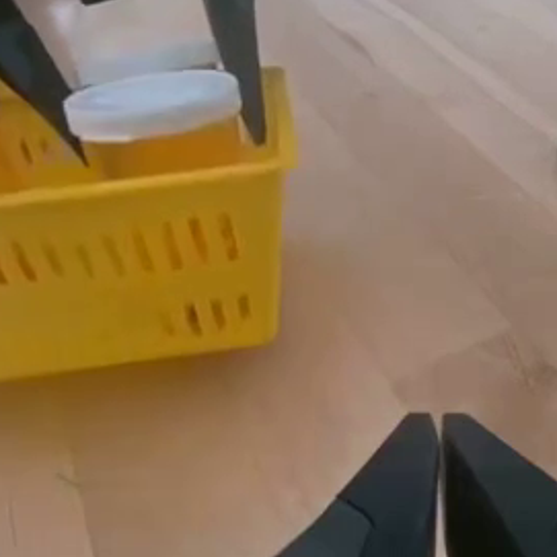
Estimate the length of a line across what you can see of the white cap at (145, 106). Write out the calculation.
Physical span ~ 4.8 cm
Edge pixels: (66, 118), (237, 93)
Span in the image = sqrt((237 - 66)**2 + (118 - 93)**2) = 173 px
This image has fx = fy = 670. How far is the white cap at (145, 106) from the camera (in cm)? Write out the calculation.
Distance from the camera = focal length * physical span / span in the image = 670 * 4.8 / 173 = 18.6 cm
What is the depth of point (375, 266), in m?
0.248
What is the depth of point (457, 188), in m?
0.279
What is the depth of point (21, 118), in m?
0.236
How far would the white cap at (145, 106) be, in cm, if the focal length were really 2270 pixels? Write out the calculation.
Distance from the camera = focal length * physical span / span in the image = 2270 * 4.8 / 173 = 63.0 cm
